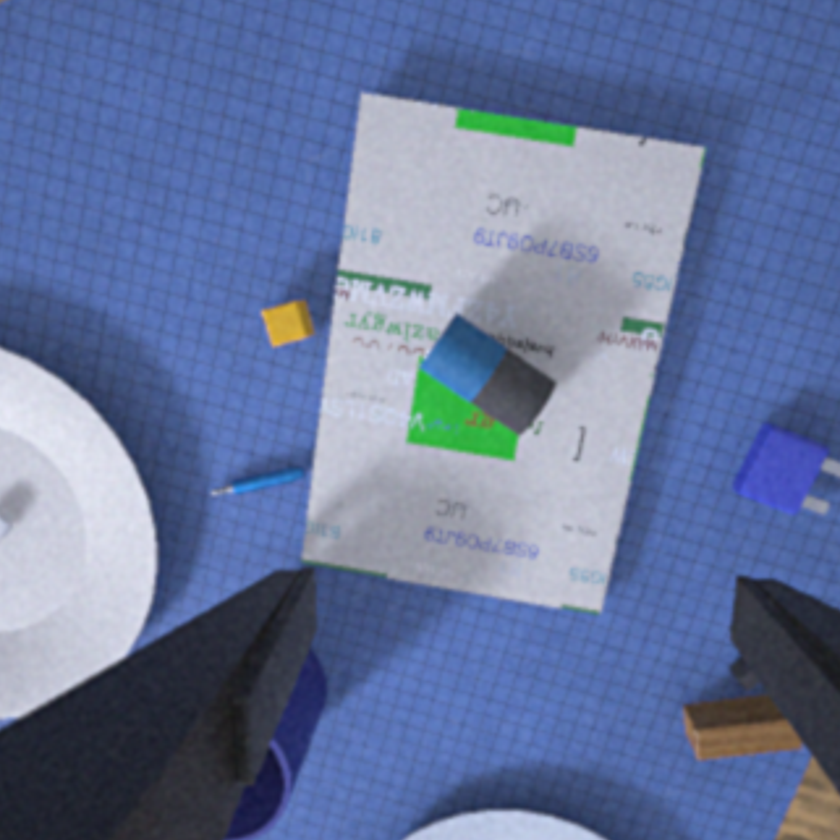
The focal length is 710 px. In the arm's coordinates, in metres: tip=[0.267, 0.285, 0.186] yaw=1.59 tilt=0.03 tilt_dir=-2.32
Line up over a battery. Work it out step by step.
Battery: at (488, 375)
Where the gripper would land: (497, 396)
Error right in the image ≈ -0.005 m
Error up in the image ≈ 0.010 m
Image right, in the arm's axes = (cos(yaw), sin(yaw)) = (cos(1.59), sin(1.59)) = (-0.019, 1.000)
Image up, in the arm's axes = (-sin(yaw), cos(yaw)) = (-1.000, -0.019)
Move = error right × image right + error up × image up = -0.005 × (-0.019, 1.000) + 0.010 × (-1.000, -0.019) = (-0.010, -0.005) m
Target = tip + move = (0.267, 0.285) + (-0.010, -0.005) = (0.257, 0.280) m
Length of the move = √((-0.010)² + (-0.005)²) = 0.011 m
Lined up already (within 0.02 m)? 0.011 < 0.02, so yes
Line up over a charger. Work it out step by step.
Charger: at (783, 469)
Where the gripper would land: (497, 396)
Error right in the image ≈ 0.152 m
Error up in the image ≈ -0.042 m
Image right, in the arm's axes = (cos(yaw), sin(yaw)) = (cos(1.59), sin(1.59)) = (-0.019, 1.000)
Image up, in the arm's axes = (-sin(yaw), cos(yaw)) = (-1.000, -0.019)
Move = error right × image right + error up × image up = 0.152 × (-0.019, 1.000) + (-0.042) × (-1.000, -0.019) = (0.039, 0.153) m
Target = tip + move = (0.267, 0.285) + (0.039, 0.153) = (0.306, 0.438) m
Length of the move = √(0.039² + 0.153²) = 0.158 m
Lined up already (within 0.02 m)? 0.158 ≥ 0.02, so no
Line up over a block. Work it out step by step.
Block: at (289, 323)
Where the gripper would land: (497, 396)
Error right in the image ≈ -0.107 m
Error up in the image ≈ 0.032 m
Image right, in the arm's axes = (cos(yaw), sin(yaw)) = (cos(1.59), sin(1.59)) = (-0.019, 1.000)
Image up, in the arm's axes = (-sin(yaw), cos(yaw)) = (-1.000, -0.019)
Move = error right × image right + error up × image up = -0.107 × (-0.019, 1.000) + 0.032 × (-1.000, -0.019) = (-0.030, -0.108) m
Target = tip + move = (0.267, 0.285) + (-0.030, -0.108) = (0.237, 0.177) m
Length of the move = √((-0.030)² + (-0.108)²) = 0.112 m
Lined up already (within 0.02 m)? 0.112 ≥ 0.02, so no
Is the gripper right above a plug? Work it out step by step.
Plug: at (262, 480)
Where the gripper would land: (497, 396)
Error right in the image ≈ -0.128 m
Error up in the image ≈ -0.056 m
Image right, in the arm's axes = (cos(yaw), sin(yaw)) = (cos(1.59), sin(1.59)) = (-0.019, 1.000)
Image up, in the arm's axes = (-sin(yaw), cos(yaw)) = (-1.000, -0.019)
Move = error right × image right + error up × image up = -0.128 × (-0.019, 1.000) + (-0.056) × (-1.000, -0.019) = (0.058, -0.127) m
Target = tip + move = (0.267, 0.285) + (0.058, -0.127) = (0.325, 0.158) m
Length of the move = √(0.058² + (-0.127)²) = 0.140 m
Lined up (within 0.02 m)? 0.140 ≥ 0.02, so no
